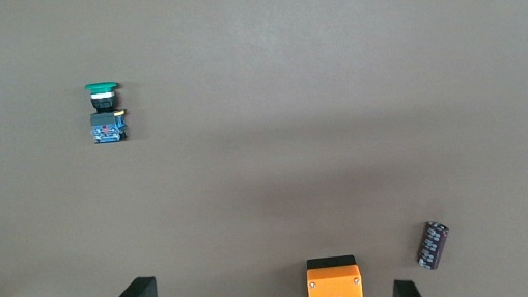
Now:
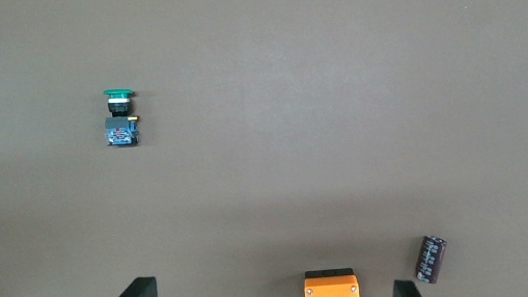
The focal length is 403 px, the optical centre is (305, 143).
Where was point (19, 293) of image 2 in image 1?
[20, 290]
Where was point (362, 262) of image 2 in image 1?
[364, 248]
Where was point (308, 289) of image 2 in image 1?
[311, 282]
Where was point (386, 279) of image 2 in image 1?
[388, 266]
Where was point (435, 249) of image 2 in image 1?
[436, 237]
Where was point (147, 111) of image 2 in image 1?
[135, 104]
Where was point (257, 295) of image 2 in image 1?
[260, 284]
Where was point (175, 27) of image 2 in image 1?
[157, 11]
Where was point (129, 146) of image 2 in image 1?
[118, 143]
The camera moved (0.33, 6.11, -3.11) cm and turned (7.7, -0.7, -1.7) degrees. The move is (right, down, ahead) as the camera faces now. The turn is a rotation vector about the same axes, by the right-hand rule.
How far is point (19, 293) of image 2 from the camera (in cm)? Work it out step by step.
Same point in image 1: (20, 290)
Lens distortion: small
With the camera's turn undone = (20, 290) rotated by (-7.7, 0.7, 1.7) degrees = (5, 344)
Parallax in y = 344 - 293 = 51 px
Pixels from centre = 344 - 143 = 201 px
Depth = (focal length * move down - pixels from centre * move ahead) / parallax = (403 * 6.11 - 201 * (-3.11)) / 51 = (2462.33 - (-625.11)) / 51 = 3087.44 / 51 = 60.5 cm
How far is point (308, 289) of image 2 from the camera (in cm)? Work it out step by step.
Same point in image 1: (311, 282)
Lens distortion: small
With the camera's turn undone = (311, 282) rotated by (-7.7, 0.7, 1.7) degrees = (311, 346)
Parallax in y = 346 - 289 = 57 px
Pixels from centre = 346 - 143 = 203 px
Depth = (focal length * move down - pixels from centre * move ahead) / parallax = (403 * 6.11 - 203 * (-3.11)) / 57 = (2462.33 - (-631.33)) / 57 = 3093.66 / 57 = 54.3 cm
